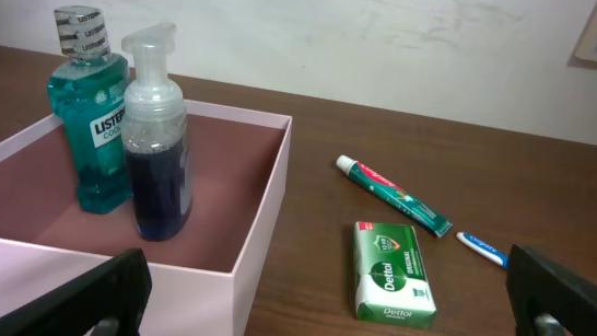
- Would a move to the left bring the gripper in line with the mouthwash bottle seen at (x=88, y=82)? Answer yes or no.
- yes
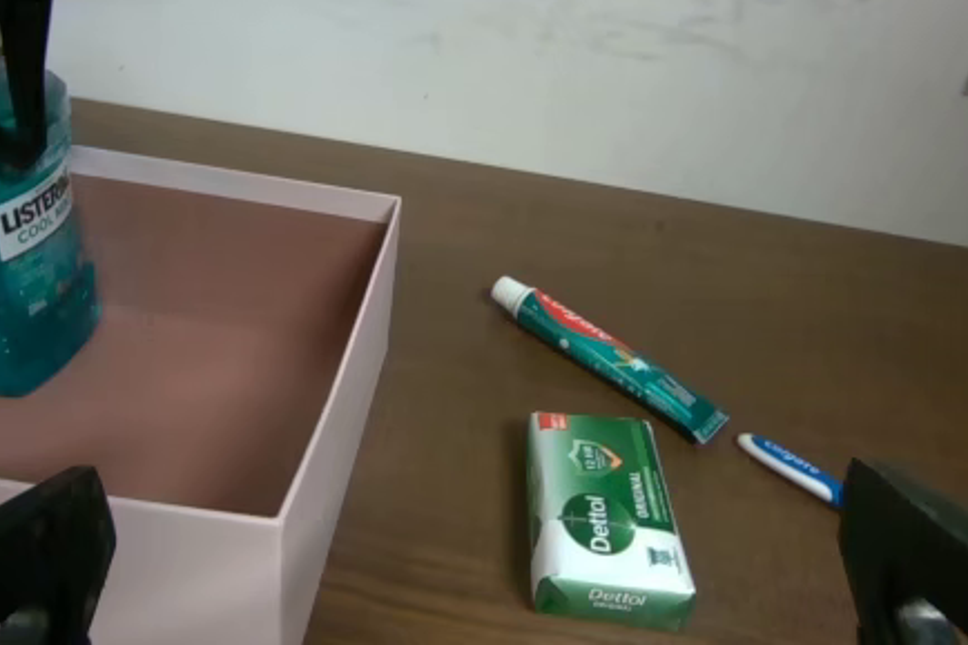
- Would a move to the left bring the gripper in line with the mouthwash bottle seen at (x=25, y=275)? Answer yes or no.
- yes
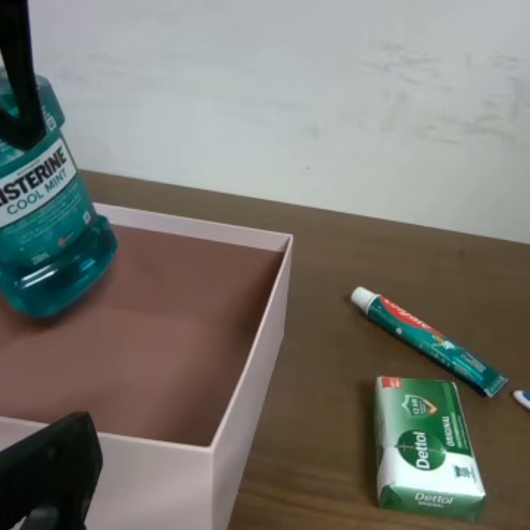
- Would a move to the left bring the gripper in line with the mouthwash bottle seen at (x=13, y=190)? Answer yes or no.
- yes
